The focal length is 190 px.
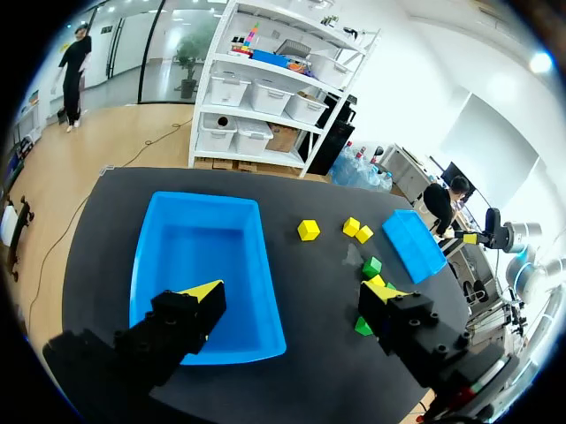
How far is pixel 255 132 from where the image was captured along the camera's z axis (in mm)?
1377

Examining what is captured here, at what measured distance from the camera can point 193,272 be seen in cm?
24.1

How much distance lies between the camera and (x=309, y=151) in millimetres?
1734

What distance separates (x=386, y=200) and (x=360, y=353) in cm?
61.3

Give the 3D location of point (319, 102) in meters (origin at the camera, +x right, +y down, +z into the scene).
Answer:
(0.230, -0.941, 1.318)

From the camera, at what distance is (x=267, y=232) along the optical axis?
353 millimetres

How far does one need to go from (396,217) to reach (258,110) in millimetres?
1243

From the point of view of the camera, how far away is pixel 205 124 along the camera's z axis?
120.0 cm

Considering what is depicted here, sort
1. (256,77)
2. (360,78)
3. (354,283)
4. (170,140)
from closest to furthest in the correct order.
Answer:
(354,283), (256,77), (170,140), (360,78)

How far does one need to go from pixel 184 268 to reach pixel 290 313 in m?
0.177

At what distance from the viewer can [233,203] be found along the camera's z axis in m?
0.274

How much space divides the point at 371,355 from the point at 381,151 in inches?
93.94

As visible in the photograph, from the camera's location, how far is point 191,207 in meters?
0.258

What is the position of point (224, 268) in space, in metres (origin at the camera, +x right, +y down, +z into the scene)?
(-0.105, 0.082, 0.267)

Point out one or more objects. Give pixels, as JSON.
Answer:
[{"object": "wall", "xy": [442, 79]}]

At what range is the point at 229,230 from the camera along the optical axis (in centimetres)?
31.7

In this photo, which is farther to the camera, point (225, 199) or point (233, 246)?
point (233, 246)

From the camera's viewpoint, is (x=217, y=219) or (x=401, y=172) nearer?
(x=217, y=219)
